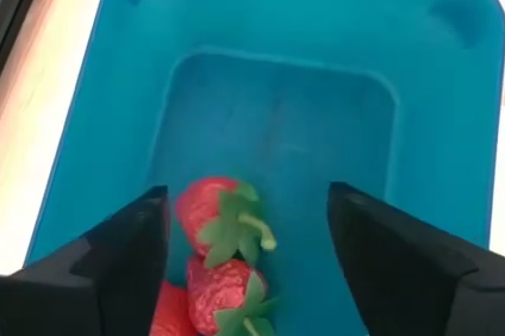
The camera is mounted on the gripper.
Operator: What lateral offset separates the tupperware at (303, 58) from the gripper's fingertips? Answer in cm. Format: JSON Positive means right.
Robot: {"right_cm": 3.3}
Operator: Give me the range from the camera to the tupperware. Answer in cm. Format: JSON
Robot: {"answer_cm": 18.0}
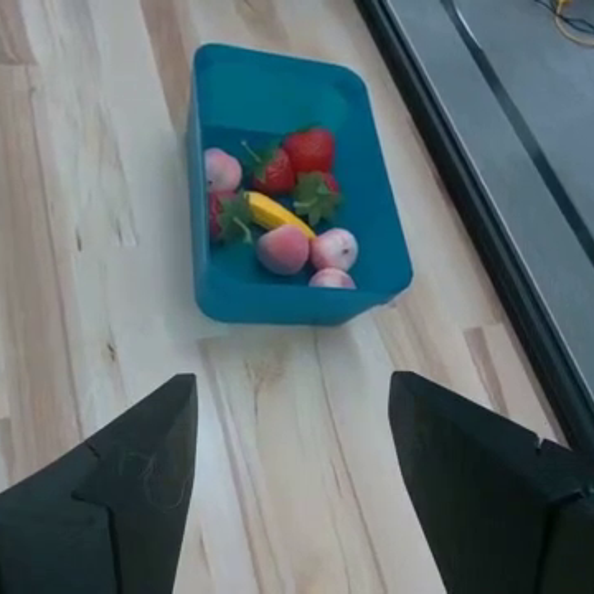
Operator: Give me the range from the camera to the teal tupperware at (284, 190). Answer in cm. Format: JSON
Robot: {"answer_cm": 39.3}
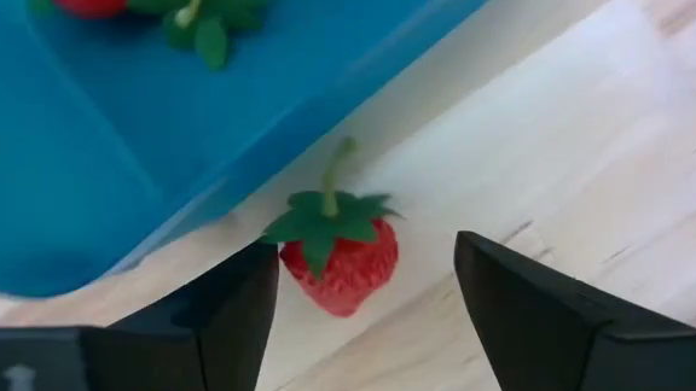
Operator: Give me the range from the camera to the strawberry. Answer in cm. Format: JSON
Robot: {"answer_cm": 10.8}
